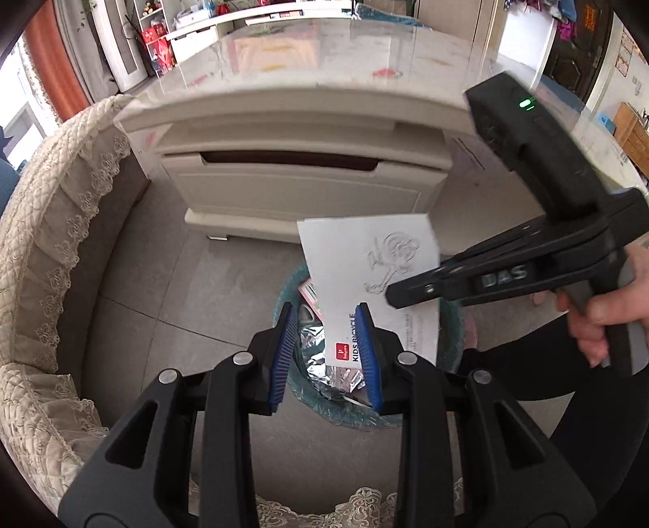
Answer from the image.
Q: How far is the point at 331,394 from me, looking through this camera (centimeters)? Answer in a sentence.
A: The point at 331,394 appears at a camera distance of 26.0 cm.
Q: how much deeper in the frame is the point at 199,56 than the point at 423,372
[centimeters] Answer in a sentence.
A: Taking the point at 423,372 as the reference, the point at 199,56 is farther away by 32.0 cm.
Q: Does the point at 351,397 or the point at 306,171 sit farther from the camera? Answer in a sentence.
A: Measured from the camera, the farther of the point at 351,397 and the point at 306,171 is the point at 306,171.
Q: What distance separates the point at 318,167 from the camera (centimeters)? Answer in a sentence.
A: The camera's distance to the point at 318,167 comes out to 39.6 cm.
